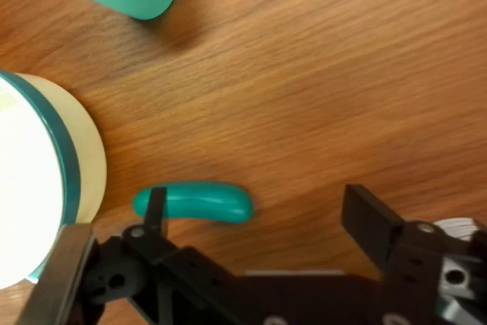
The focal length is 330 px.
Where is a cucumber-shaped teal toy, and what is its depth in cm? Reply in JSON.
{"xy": [202, 201], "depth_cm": 19.5}
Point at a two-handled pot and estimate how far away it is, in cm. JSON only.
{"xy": [93, 154], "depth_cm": 20.1}
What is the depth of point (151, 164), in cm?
22.0
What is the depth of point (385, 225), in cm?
12.9
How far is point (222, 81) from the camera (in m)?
0.199
